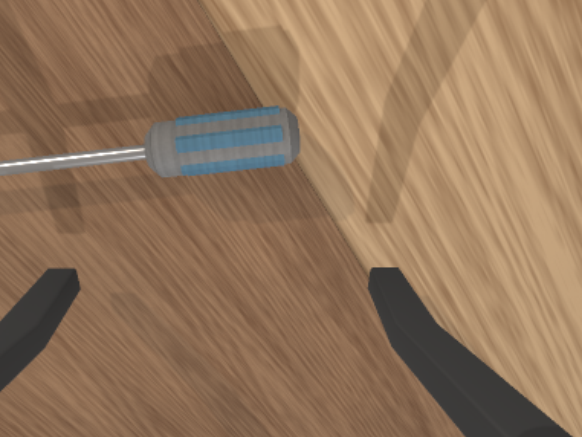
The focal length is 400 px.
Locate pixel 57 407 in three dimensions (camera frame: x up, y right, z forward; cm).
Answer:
(-8.2, -10.3, 17.4)

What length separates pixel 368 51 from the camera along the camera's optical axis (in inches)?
4.72

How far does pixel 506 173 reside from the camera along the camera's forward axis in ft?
0.47

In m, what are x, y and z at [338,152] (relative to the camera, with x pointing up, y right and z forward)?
(0.022, 0.015, 0.134)

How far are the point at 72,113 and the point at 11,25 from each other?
29 millimetres

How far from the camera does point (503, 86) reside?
0.13 meters

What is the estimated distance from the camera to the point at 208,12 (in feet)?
0.36

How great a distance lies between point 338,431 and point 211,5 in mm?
183

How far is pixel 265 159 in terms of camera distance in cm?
11.3

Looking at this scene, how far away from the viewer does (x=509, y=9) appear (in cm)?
11.9

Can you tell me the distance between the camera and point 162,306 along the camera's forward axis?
0.15m

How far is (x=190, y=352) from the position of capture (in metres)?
0.17
